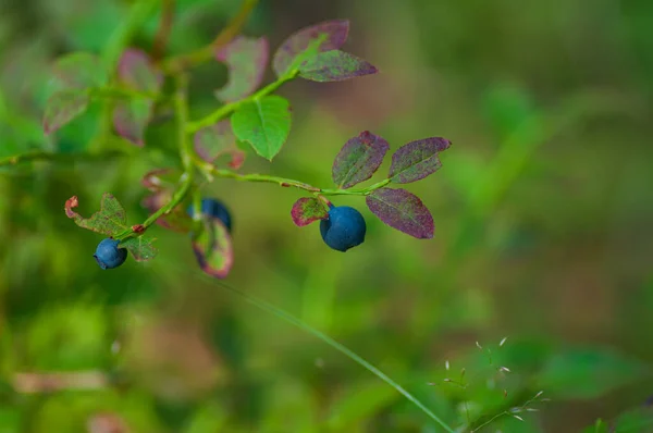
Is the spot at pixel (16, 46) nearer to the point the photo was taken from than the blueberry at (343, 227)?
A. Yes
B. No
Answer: B
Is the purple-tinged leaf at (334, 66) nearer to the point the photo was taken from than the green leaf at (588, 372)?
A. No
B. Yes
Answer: B
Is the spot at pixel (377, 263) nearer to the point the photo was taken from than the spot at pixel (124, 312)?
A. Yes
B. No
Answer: B
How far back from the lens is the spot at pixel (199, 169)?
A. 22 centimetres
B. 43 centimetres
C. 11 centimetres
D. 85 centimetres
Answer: A
